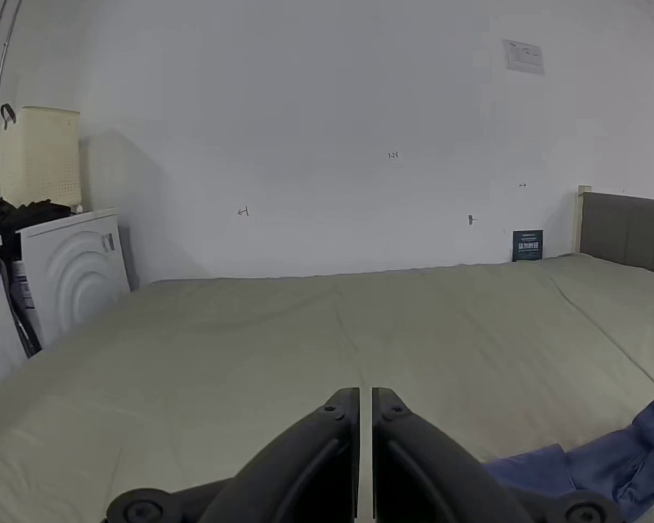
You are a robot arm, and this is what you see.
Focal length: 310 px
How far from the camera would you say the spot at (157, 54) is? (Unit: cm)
113.7 centimeters
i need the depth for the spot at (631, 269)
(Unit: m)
0.763 meters
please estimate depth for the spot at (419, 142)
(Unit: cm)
117.9 centimeters
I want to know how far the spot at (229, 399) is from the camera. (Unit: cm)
49.1 centimeters
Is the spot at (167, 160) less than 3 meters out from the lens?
Yes
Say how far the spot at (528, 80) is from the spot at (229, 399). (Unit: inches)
64.8 inches
